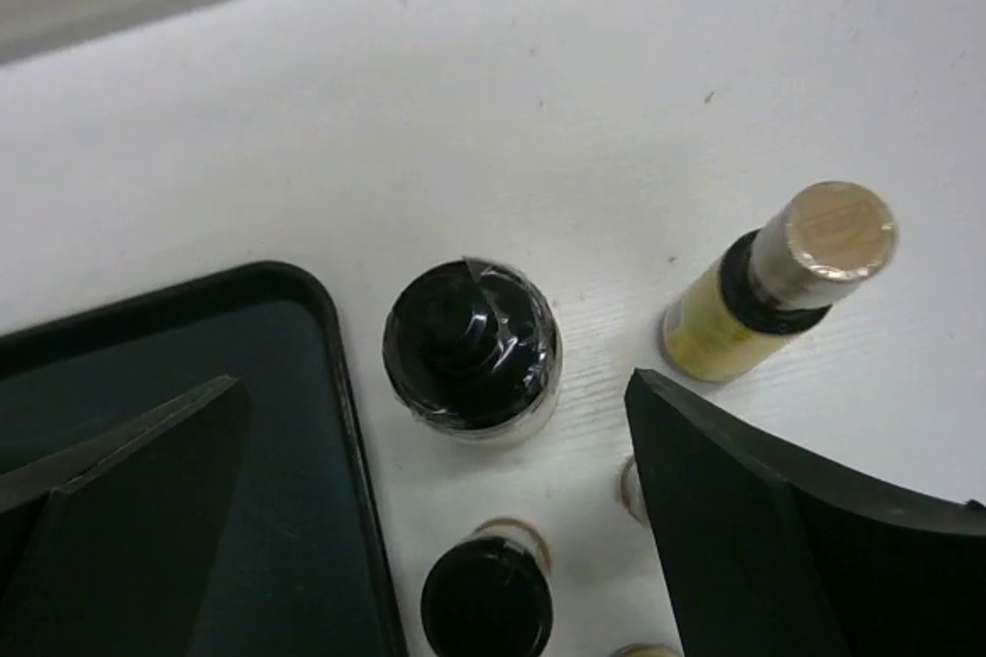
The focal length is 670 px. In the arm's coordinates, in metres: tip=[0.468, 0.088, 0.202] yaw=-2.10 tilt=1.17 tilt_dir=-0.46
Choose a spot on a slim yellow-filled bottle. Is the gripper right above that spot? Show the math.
Slim yellow-filled bottle: at (768, 290)
Where the gripper would land: (476, 426)
Gap right in the picture ≈ 0.090 m
Gap up in the picture ≈ 0.036 m
Picture right, in the arm's axes = (cos(yaw), sin(yaw)) = (cos(-2.10), sin(-2.10)) = (-0.505, -0.863)
Picture up, in the arm's axes = (-sin(yaw), cos(yaw)) = (0.863, -0.505)
Move = gap right × picture right + gap up × picture up = 0.090 × (-0.505, -0.863) + 0.036 × (0.863, -0.505) = (-0.014, -0.096) m
Goal = tip + move = (0.468, 0.088) + (-0.014, -0.096) = (0.454, -0.008) m
Distance to move = √((-0.014)² + (-0.096)²) = 0.097 m
Lined up (within 0.02 m)? 0.097 ≥ 0.02, so no
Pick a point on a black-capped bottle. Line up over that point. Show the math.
Black-capped bottle: at (471, 349)
Where the gripper would land: (476, 426)
Gap right in the picture ≈ 0.002 m
Gap up in the picture ≈ 0.020 m
Picture right, in the arm's axes = (cos(yaw), sin(yaw)) = (cos(-2.10), sin(-2.10)) = (-0.505, -0.863)
Picture up, in the arm's axes = (-sin(yaw), cos(yaw)) = (0.863, -0.505)
Move = gap right × picture right + gap up × picture up = 0.002 × (-0.505, -0.863) + 0.020 × (0.863, -0.505) = (0.016, -0.012) m
Goal = tip + move = (0.468, 0.088) + (0.016, -0.012) = (0.484, 0.076) m
Distance to move = √(0.016² + (-0.012)²) = 0.02000 m
Lined up before the move (within 0.02 m)? 0.02000 ≥ 0.02, so no
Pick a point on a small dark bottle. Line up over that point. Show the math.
Small dark bottle: at (488, 612)
Where the gripper would land: (476, 426)
Gap right in the picture ≈ 0.002 m
Gap up in the picture ≈ -0.055 m
Picture right, in the arm's axes = (cos(yaw), sin(yaw)) = (cos(-2.10), sin(-2.10)) = (-0.505, -0.863)
Picture up, in the arm's axes = (-sin(yaw), cos(yaw)) = (0.863, -0.505)
Move = gap right × picture right + gap up × picture up = 0.002 × (-0.505, -0.863) + (-0.055) × (0.863, -0.505) = (-0.048, 0.026) m
Goal = tip + move = (0.468, 0.088) + (-0.048, 0.026) = (0.420, 0.114) m
Distance to move = √((-0.048)² + 0.026²) = 0.055 m
Lined up before the move (within 0.02 m)? 0.055 ≥ 0.02, so no
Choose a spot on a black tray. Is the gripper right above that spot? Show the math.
Black tray: at (82, 366)
Where the gripper would land: (476, 426)
Gap right in the picture ≈ -0.225 m
Gap up in the picture ≈ 0.049 m
Picture right, in the arm's axes = (cos(yaw), sin(yaw)) = (cos(-2.10), sin(-2.10)) = (-0.505, -0.863)
Picture up, in the arm's axes = (-sin(yaw), cos(yaw)) = (0.863, -0.505)
Move = gap right × picture right + gap up × picture up = -0.225 × (-0.505, -0.863) + 0.049 × (0.863, -0.505) = (0.156, 0.169) m
Goal = tip + move = (0.468, 0.088) + (0.156, 0.169) = (0.624, 0.257) m
Distance to move = √(0.156² + 0.169²) = 0.230 m
Lined up (within 0.02 m)? 0.230 ≥ 0.02, so no
